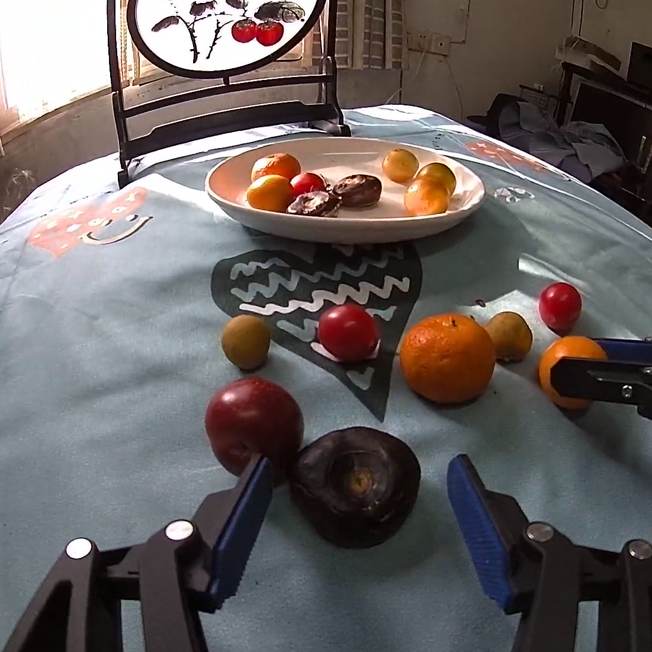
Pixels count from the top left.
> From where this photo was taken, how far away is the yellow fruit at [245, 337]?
17.0cm
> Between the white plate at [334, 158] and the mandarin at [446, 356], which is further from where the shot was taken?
the white plate
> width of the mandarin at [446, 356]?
4.3cm
